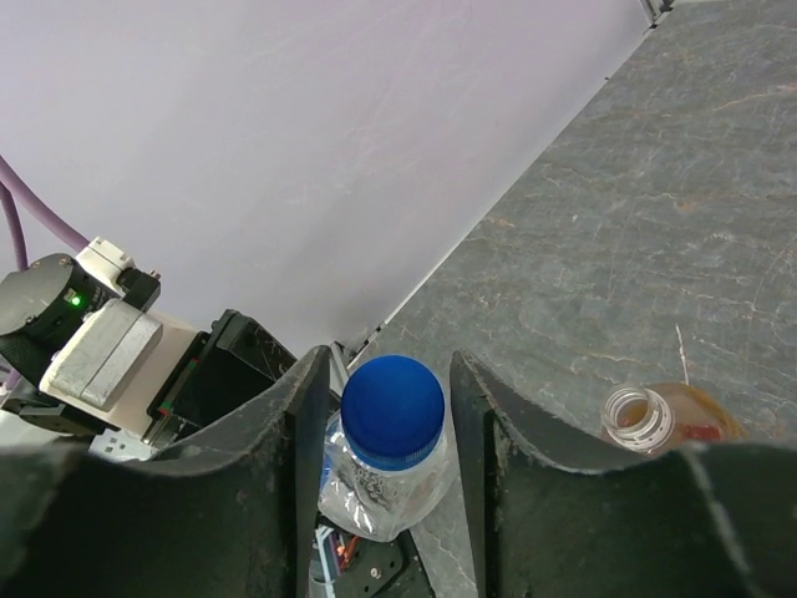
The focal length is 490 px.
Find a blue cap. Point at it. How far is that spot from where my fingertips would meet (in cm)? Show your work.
Where the fingertips would meet: at (389, 358), depth ~ 14.9 cm
Blue cap: at (391, 401), depth ~ 13.6 cm
Ahead = object depth - fingertip depth = 13.6 - 14.9 = -1.3 cm
Right of the fingertips ~ 0.1 cm
Down from the fingertips ~ 1.1 cm
Straight-line distance = sqrt(ahead**2 + right**2 + down**2) = sqrt((-1.3)**2 + 0.1**2 + 1.1**2) = 1.7 cm
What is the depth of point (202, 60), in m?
0.58
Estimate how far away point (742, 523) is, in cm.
3.1
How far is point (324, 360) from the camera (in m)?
0.13
